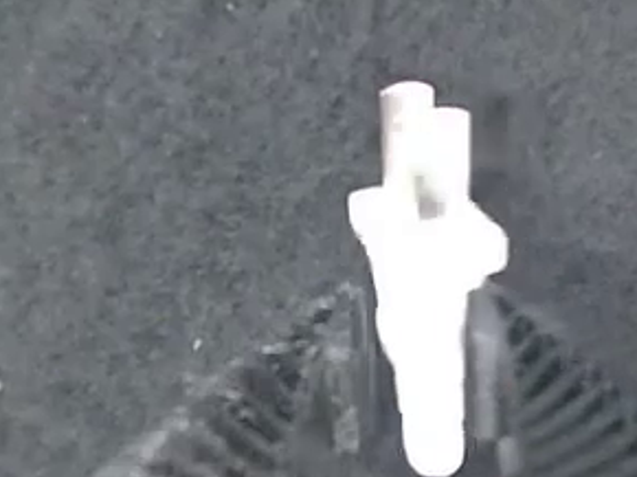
true distance the spot at pixel x=515, y=387 to the white plug at x=425, y=251 ... 0.8 inches.
distance camera to the spot at pixel x=47, y=317 ... 5.3 inches.
lens-to-spot at pixel x=38, y=5 distance ... 4.9 inches.
the white plug at x=425, y=251 depth estimate ... 4.5 inches.
the spot at pixel x=47, y=317 distance from the spot at pixel x=45, y=245 ... 0.4 inches.
the spot at pixel x=468, y=108 distance from lens ... 5.0 inches.
camera depth of the spot at pixel x=515, y=387 ... 4.2 inches.
